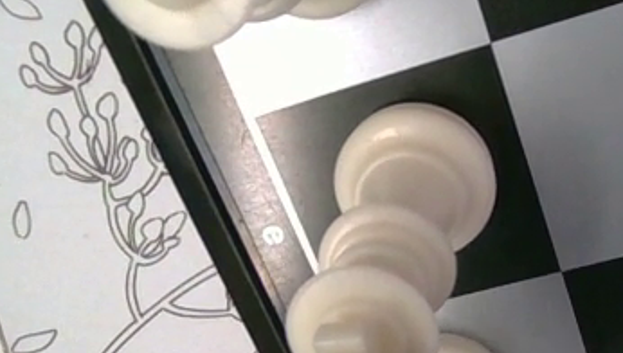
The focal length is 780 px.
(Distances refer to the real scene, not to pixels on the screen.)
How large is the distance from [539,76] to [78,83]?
0.072m

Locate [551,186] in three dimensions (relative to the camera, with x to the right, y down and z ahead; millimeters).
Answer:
(30, 1, 95)

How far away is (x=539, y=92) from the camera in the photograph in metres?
0.092

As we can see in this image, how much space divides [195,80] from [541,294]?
0.173ft

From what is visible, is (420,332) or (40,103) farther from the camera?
(40,103)

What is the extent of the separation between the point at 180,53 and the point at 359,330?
0.054 meters

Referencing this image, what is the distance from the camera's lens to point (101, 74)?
12.6cm

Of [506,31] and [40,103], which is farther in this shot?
[40,103]

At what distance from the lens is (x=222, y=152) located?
10.7cm

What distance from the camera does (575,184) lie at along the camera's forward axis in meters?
0.094

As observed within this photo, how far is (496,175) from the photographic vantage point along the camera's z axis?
97 millimetres

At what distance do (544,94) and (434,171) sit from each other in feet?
0.057

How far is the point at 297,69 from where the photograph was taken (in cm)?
9.9

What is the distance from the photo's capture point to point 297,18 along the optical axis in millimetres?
95

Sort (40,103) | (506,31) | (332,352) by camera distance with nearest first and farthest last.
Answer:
1. (332,352)
2. (506,31)
3. (40,103)

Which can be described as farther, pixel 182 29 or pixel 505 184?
pixel 505 184

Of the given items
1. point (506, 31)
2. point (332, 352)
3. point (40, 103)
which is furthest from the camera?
point (40, 103)

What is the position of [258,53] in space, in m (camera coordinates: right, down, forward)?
(-0.006, -0.015, 0.100)

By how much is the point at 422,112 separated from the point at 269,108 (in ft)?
0.068

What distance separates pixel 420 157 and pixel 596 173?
24 millimetres

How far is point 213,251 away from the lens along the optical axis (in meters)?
0.113

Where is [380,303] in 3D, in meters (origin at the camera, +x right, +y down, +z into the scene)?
(0.006, 0.010, 0.063)

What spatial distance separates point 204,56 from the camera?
0.102m
